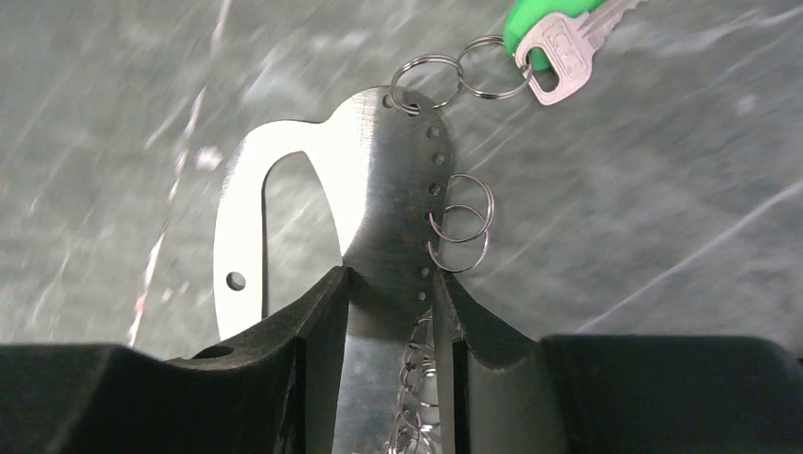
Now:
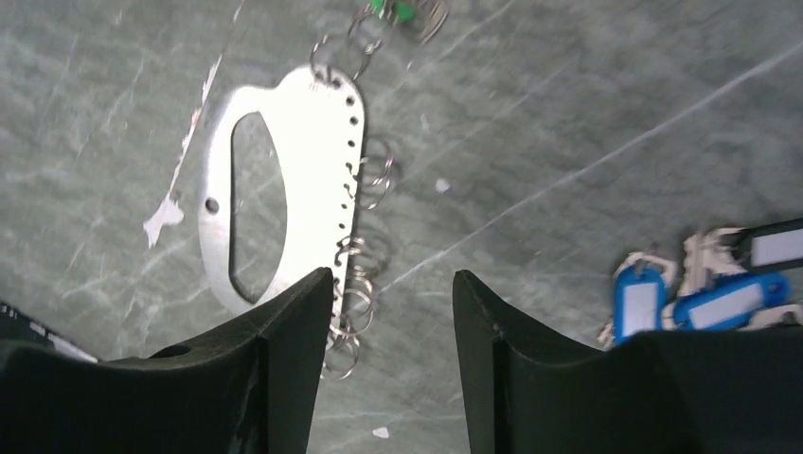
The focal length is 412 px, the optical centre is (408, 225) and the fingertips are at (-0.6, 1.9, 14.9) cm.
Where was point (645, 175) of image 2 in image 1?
[676, 313]
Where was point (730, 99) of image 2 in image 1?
[760, 226]
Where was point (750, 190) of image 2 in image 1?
[795, 316]
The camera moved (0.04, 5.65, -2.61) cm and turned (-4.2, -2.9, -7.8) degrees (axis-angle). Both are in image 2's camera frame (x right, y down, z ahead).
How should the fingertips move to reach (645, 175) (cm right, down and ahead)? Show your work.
Match in image 1: (676, 313)
Lens distortion: small
With the camera's turn undone = (676, 313) rotated by (4.2, 2.9, 7.8) degrees = (689, 322)
Shift in y = 322 - 175 = 147 px
Pixels from centre = 322 - 225 = 97 px
Depth = (focal length * move down - pixels from centre * move ahead) / shift = (412 * 5.65 - 97 * (-2.61)) / 147 = (2327.8 - (-253.17)) / 147 = 2580.97 / 147 = 17.6 cm
Right of the camera = (x - centre x) * depth / focal length = (645 - 408) * 17.6 / 412 = 10.1 cm
Down from the camera = (y - centre y) * depth / focal length = (175 - 225) * 17.6 / 412 = -2.1 cm
Offset = (right, down, depth) - fingertips = (10.1, -2.1, 17.6) - (-0.6, 1.9, 14.9) = (10.7, -4.0, 2.7) cm
If I closed now, would that point be between the fingertips? no
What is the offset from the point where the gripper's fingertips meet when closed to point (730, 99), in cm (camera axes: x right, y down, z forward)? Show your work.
Match in image 1: (760, 226)
Lens distortion: small
With the camera's turn undone = (760, 226) rotated by (4.2, 2.9, 7.8) degrees = (795, 247)
Shift in y = 247 - 99 = 148 px
Pixels from centre = 247 - 225 = 22 px
Depth = (focal length * move down - pixels from centre * move ahead) / shift = (412 * 5.65 - 22 * (-2.61)) / 148 = (2327.8 - (-57.42)) / 148 = 2385.22 / 148 = 16.1 cm
Right of the camera = (x - centre x) * depth / focal length = (730 - 408) * 16.1 / 412 = 12.6 cm
Down from the camera = (y - centre y) * depth / focal length = (99 - 225) * 16.1 / 412 = -4.9 cm
Offset = (right, down, depth) - fingertips = (12.6, -4.9, 16.1) - (-0.6, 1.9, 14.9) = (13.2, -6.8, 1.2) cm
If I closed now, would that point be between the fingertips? no
